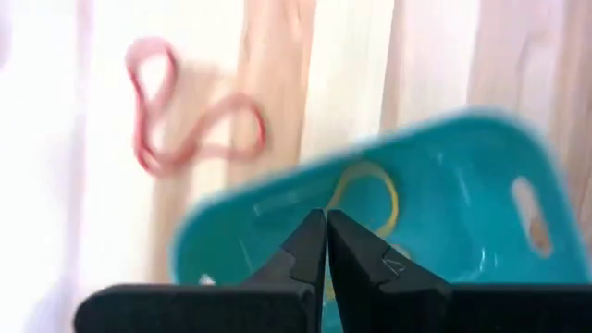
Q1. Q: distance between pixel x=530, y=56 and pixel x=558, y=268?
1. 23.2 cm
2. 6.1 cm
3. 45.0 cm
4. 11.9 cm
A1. 4. 11.9 cm

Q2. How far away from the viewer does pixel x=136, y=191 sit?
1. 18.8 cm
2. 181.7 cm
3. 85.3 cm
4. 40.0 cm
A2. 1. 18.8 cm

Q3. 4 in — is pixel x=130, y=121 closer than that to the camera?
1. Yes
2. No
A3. 2. No

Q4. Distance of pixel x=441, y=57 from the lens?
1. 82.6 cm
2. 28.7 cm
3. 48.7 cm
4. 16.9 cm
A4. 4. 16.9 cm

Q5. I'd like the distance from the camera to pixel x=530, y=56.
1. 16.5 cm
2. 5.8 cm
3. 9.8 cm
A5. 1. 16.5 cm

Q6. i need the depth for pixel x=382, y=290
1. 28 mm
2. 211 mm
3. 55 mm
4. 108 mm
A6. 3. 55 mm

